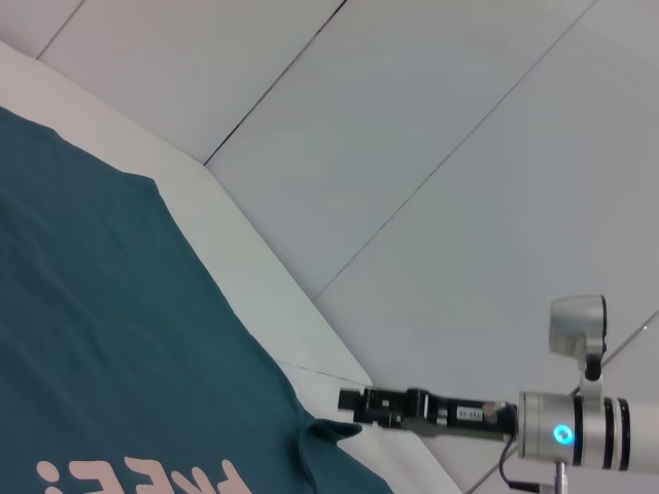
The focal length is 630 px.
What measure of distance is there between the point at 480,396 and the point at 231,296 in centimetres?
37.8

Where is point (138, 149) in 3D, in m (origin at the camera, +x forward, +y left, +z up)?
(0.950, 0.278, 0.153)

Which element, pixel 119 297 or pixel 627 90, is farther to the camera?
pixel 627 90

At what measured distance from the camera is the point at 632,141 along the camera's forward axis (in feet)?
2.755

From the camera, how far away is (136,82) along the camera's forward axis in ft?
3.343

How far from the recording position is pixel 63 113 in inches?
32.21

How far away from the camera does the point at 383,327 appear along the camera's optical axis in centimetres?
96.2

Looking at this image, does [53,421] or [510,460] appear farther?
[510,460]

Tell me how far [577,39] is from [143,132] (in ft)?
2.244

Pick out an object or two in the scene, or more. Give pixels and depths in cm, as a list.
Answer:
- pale tiled floor (431, 153): 97.8 cm

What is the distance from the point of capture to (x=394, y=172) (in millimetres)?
1004

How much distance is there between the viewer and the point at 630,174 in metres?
0.835

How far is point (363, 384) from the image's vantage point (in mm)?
890

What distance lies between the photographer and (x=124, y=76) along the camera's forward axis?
1001 millimetres

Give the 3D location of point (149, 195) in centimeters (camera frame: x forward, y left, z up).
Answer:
(77.7, 21.3, 7.0)

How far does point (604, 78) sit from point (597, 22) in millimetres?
86

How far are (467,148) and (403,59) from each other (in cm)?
20.0

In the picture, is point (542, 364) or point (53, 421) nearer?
point (53, 421)
